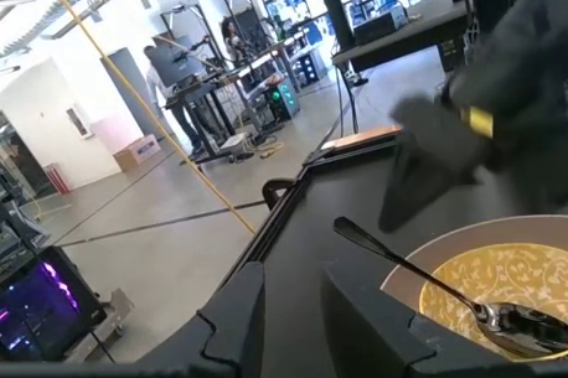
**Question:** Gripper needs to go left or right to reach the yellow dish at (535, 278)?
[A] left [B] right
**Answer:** B

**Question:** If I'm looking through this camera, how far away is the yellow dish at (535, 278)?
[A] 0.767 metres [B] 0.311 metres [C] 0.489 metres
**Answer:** B

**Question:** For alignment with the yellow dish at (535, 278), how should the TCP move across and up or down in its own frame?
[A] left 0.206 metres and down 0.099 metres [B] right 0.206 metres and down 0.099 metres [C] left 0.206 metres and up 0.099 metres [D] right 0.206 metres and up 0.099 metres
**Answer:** B

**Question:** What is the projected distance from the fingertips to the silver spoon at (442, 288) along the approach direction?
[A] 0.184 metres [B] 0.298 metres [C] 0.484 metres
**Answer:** A

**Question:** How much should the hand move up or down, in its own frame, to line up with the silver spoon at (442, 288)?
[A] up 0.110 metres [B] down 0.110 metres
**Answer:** B

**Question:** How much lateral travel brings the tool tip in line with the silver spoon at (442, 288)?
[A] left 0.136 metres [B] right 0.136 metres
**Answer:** B

